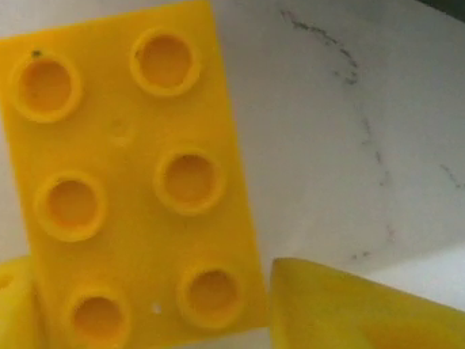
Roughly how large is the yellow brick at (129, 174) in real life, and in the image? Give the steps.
Physical span ≈ 4.9 cm
Edge pixels: (98, 21), (164, 347)
Span in pixels = √((164 − 98)² + (347 − 21)²) = 333 px
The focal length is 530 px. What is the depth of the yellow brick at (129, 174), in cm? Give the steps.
Depth = focal length × physical span / span in pixels = 530 × 4.9 / 333 = 7.8 cm
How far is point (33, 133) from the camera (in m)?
0.075
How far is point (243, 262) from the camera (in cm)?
8.0
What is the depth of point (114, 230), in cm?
7.8
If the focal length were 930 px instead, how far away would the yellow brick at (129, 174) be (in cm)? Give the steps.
Depth = focal length × physical span / span in pixels = 930 × 4.9 / 333 = 13.7 cm
